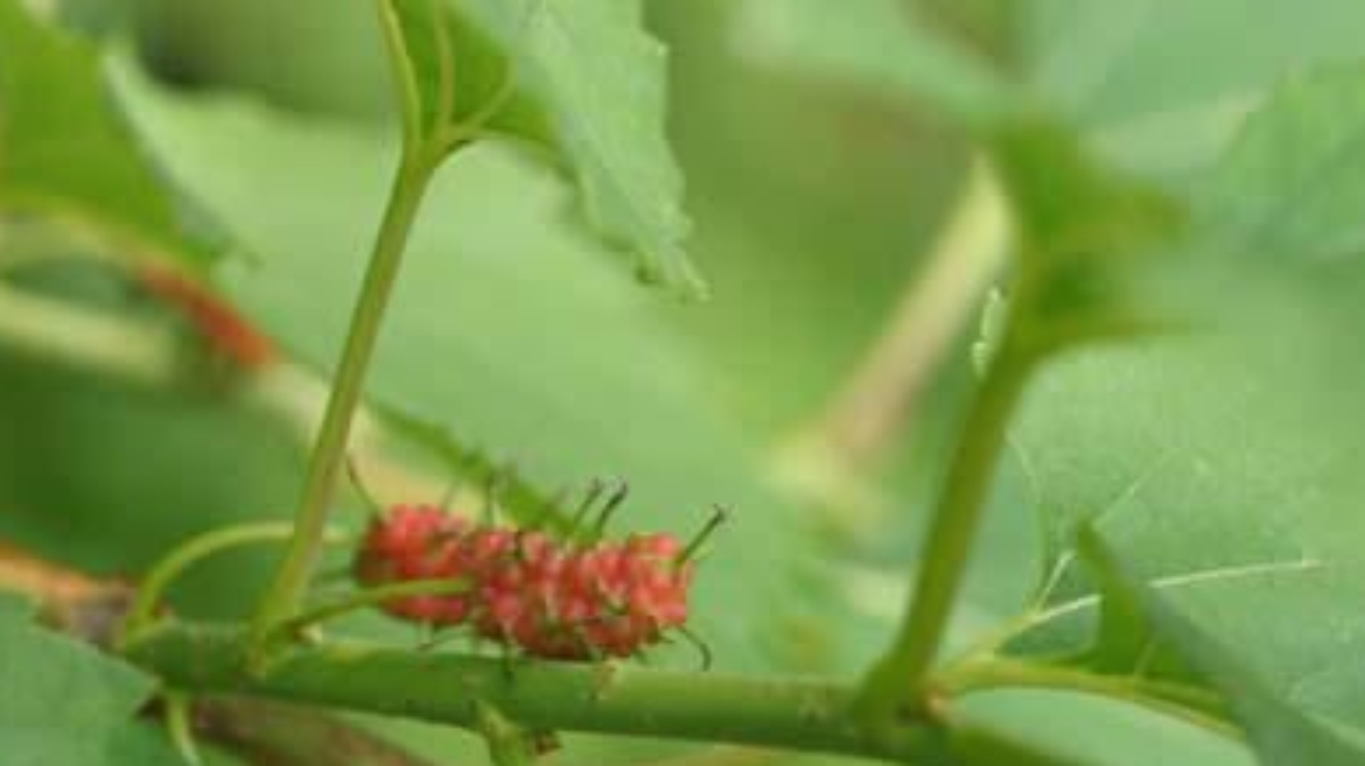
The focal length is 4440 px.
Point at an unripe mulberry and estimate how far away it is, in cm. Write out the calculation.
Pixel: (533, 585)
Edge pixels: (358, 557), (687, 606)
Size in pixels = √((687 - 358)² + (606 - 557)²) = 333 px
True size ≈ 1.5 cm
Depth = focal length · true size / size in pixels = 4440 · 1.5 / 333 = 20.0 cm
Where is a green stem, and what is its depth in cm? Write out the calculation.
Pixel: (348, 386)
Edge pixels: (271, 634), (425, 141)
Size in pixels = √((425 - 271)² + (634 - 141)²) = 516 px
True size ≈ 2.4 cm
Depth = focal length · true size / size in pixels = 4440 · 2.4 / 516 = 20.7 cm
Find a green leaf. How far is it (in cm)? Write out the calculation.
Pixel: (491, 334)
Edge pixels: (127, 68), (799, 592)
Size in pixels = √((799 - 127)² + (592 - 68)²) = 852 px
True size ≈ 5.5 cm
Depth = focal length · true size / size in pixels = 4440 · 5.5 / 852 = 28.7 cm
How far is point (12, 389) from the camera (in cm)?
36.1
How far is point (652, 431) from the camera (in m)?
0.278
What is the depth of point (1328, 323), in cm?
15.9
